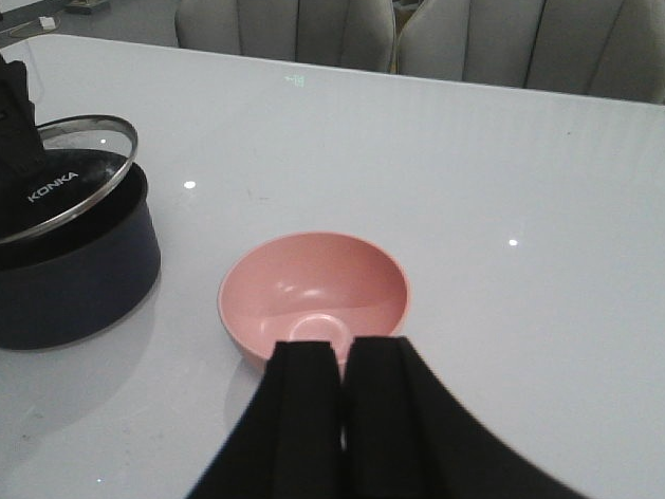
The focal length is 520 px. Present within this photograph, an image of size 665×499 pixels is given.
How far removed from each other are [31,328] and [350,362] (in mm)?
346

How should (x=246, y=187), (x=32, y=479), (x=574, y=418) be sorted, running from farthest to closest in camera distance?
(x=246, y=187) > (x=574, y=418) > (x=32, y=479)

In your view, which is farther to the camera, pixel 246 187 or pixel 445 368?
pixel 246 187

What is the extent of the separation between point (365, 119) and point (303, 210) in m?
0.233

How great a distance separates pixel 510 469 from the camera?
0.071 metres

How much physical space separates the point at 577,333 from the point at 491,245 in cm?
11.7

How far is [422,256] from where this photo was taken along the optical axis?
48.3 centimetres

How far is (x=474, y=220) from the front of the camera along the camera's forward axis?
52.6 cm

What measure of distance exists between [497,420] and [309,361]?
287 mm

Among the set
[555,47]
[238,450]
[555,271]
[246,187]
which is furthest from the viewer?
[555,47]

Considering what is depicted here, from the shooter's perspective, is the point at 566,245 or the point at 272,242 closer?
the point at 272,242

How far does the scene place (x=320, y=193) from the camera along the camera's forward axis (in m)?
0.567

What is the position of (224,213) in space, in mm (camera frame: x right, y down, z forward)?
(-112, -38, 541)

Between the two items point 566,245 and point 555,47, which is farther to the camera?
point 555,47

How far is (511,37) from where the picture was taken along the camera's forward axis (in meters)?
1.020

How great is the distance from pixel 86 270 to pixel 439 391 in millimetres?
332

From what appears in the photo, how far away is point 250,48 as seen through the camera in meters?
1.190

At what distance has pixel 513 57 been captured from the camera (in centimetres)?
103.4

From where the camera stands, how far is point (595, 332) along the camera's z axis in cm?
40.9

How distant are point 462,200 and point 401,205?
6.7 centimetres

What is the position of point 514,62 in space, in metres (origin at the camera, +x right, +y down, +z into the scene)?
(0.363, -0.372, 1.038)

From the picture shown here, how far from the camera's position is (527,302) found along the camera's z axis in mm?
434

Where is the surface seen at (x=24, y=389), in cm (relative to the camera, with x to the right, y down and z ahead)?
(-21.6, 9.8, 37.0)
